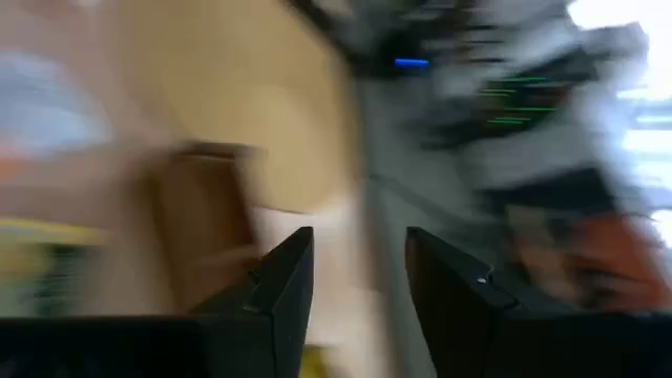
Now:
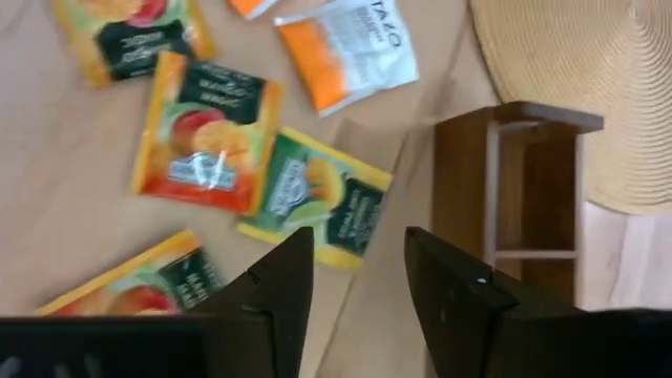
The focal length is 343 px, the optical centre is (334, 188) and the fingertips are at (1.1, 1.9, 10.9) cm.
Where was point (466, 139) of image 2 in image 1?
[166, 184]
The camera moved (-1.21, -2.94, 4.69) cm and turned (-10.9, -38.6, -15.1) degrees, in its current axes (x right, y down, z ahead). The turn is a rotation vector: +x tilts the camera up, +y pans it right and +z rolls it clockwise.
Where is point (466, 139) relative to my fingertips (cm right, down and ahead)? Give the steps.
Match in image 1: (166, 184)
Lens distortion: too large to triangulate
Depth ≈ 20.8 cm
Right of the camera = (x - centre x) · depth / focal length = (466 - 334) · 20.8 / 343 = 8.0 cm
Down from the camera = (y - centre y) · depth / focal length = (139 - 188) · 20.8 / 343 = -3.0 cm
Offset = (right, down, depth) - fingertips = (8.0, -3.0, 20.8) - (1.1, 1.9, 10.9) = (6.9, -4.9, 9.9) cm
Between the fingers? no
